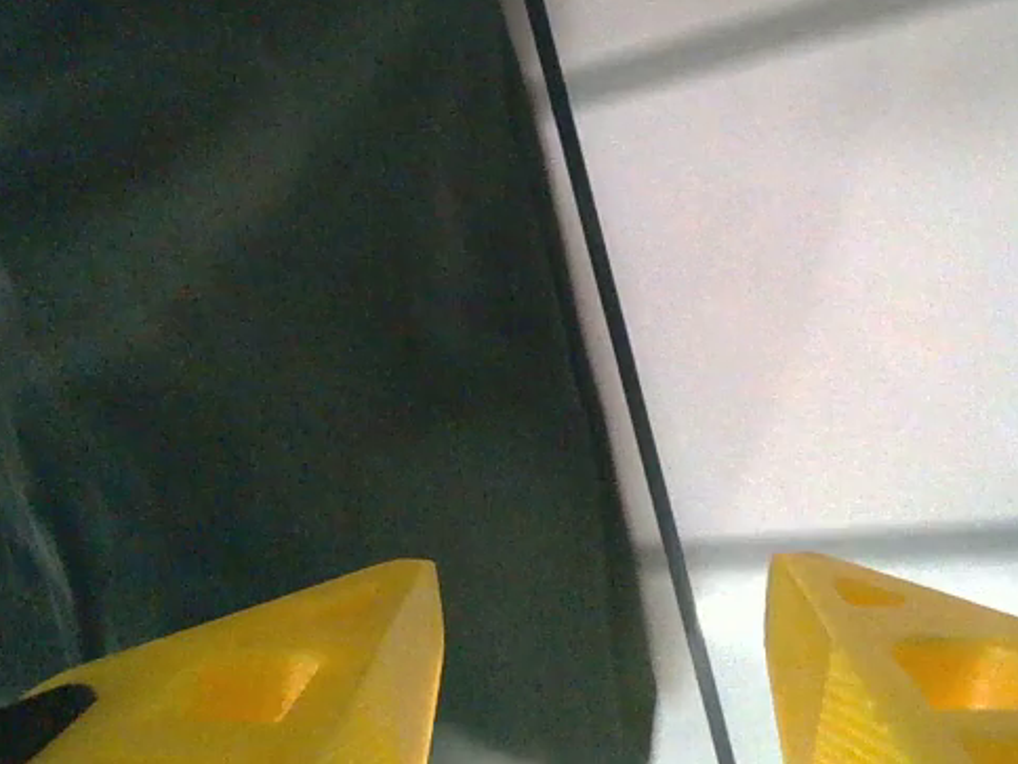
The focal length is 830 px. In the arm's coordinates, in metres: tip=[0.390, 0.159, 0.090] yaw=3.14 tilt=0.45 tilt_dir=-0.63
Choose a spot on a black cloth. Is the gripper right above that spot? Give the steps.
Black cloth: pixel (245, 331)
Where the gripper would land: (742, 390)
Offset right in the image ≈ -0.103 m
Offset up in the image ≈ 0.010 m
Image right, in the arm's axes = (cos(yaw), sin(yaw)) = (cos(3.14), sin(3.14)) = (-1.000, 0.002)
Image up, in the arm's axes = (-sin(yaw), cos(yaw)) = (-0.002, -1.000)
Move = offset right × image right + offset up × image up = -0.103 × (-1.000, 0.002) + 0.010 × (-0.002, -1.000) = (0.103, -0.010) m
New position = tip + move = (0.390, 0.159) + (0.103, -0.010) = (0.493, 0.149) m
Length of the move = √(0.103² + (-0.010)²) = 0.103 m
Lined up (within 0.02 m)? 0.103 ≥ 0.02, so no
